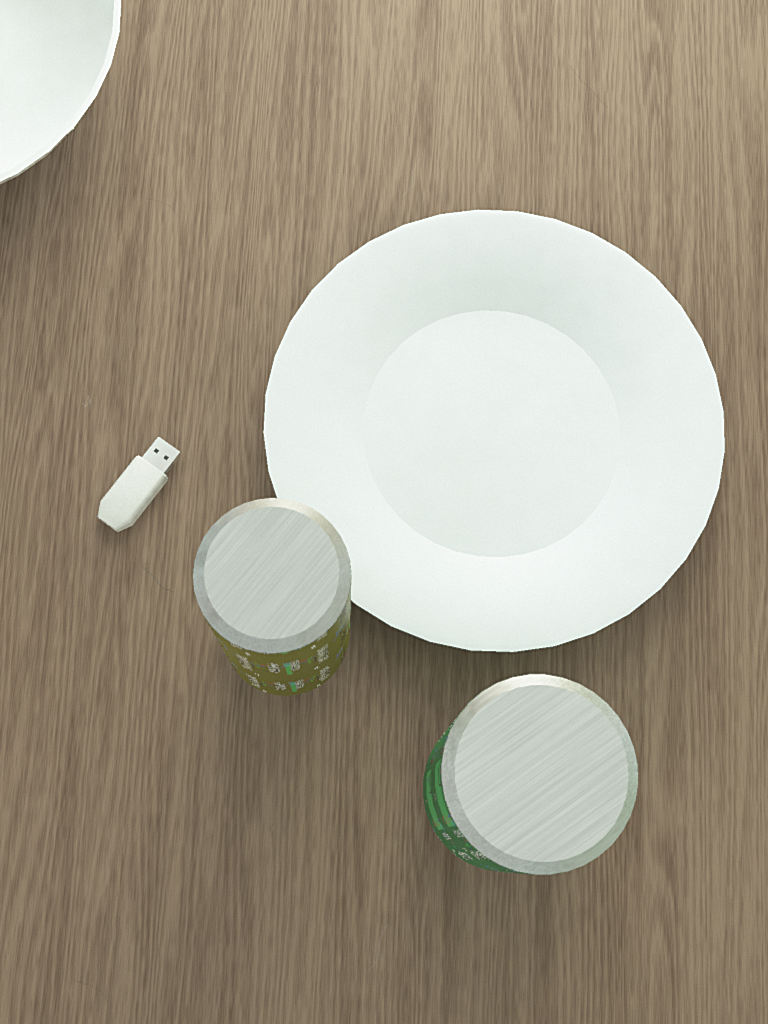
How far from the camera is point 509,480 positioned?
61.5 centimetres

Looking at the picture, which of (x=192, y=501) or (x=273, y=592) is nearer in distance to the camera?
(x=273, y=592)

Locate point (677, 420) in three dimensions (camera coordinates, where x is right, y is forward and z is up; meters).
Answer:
(0.128, 0.615, 0.040)

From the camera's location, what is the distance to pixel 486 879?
57.9 cm

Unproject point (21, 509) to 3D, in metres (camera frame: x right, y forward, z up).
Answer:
(-0.156, 0.610, 0.001)

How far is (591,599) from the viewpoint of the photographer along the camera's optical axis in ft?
1.946

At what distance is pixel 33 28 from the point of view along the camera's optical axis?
2.166ft

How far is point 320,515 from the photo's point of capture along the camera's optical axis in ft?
1.571

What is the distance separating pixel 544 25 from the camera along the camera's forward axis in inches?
26.52

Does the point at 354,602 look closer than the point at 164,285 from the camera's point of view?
Yes

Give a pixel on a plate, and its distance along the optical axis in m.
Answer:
(497, 428), 0.621 m

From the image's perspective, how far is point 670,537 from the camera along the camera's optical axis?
60.0cm

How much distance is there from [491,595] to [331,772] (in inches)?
3.92

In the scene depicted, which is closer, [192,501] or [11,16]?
[192,501]

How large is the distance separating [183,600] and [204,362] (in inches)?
4.23

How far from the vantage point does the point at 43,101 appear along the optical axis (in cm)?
64.7

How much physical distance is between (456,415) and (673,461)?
0.096 m

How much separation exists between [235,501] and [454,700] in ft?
0.418
